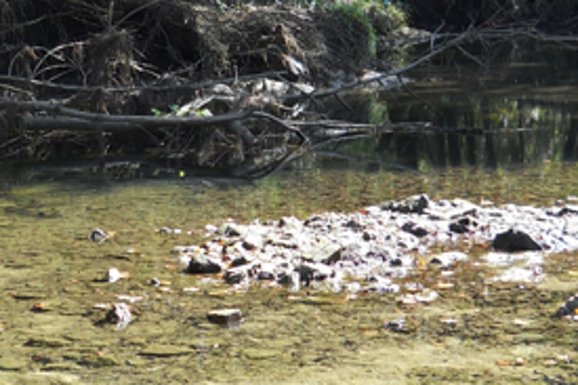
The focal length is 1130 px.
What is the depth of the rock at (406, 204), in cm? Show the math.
Opposite edges: (382, 208), (430, 197)
Real size ≈ 26.5 cm
Size in pixels = √((430 − 382)² + (208 − 197)²) = 49 px
Distance from the camera = focal length × real size / size in pixels = 1130 × 26.5 / 49 = 611.1 cm
